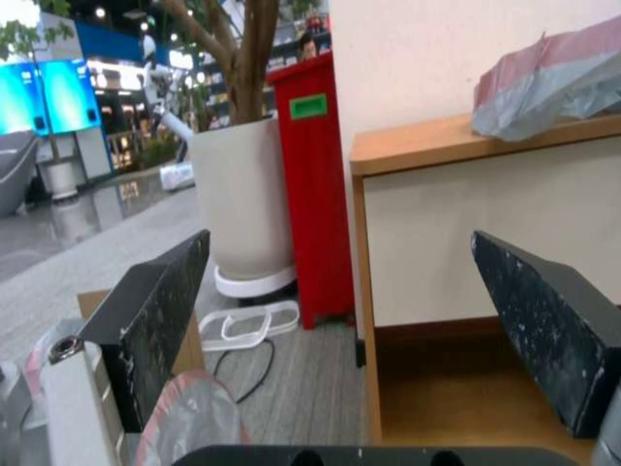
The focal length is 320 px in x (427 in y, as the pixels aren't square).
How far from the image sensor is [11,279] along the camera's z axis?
1.864 metres

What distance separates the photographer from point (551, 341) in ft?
0.279

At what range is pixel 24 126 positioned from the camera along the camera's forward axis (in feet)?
13.317

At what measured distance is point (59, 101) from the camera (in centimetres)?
447.1

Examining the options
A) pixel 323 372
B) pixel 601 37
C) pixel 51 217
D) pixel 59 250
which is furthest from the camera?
pixel 51 217

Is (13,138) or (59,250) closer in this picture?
(59,250)

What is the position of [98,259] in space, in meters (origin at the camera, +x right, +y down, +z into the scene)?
(-1.317, 0.119, 1.930)

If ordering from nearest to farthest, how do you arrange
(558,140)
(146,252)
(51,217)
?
(558,140) < (146,252) < (51,217)

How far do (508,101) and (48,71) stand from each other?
230.71 inches

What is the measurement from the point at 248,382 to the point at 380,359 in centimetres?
34.8

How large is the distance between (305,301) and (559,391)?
872 millimetres

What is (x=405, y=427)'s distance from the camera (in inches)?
20.96

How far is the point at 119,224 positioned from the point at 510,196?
9.714 feet

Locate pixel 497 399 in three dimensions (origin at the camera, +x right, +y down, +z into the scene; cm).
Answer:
(32.5, 21.7, 54.9)

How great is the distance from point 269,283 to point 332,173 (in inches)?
15.14

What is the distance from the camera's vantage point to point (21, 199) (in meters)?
3.883

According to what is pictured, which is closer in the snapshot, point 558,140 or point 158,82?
point 558,140

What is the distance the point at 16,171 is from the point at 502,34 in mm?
5064

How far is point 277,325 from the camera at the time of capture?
0.990 m

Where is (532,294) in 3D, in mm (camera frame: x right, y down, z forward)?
(65, 13, 92)

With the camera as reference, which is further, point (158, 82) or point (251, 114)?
point (158, 82)

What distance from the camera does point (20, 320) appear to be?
1.367 metres

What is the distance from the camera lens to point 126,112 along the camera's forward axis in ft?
18.555
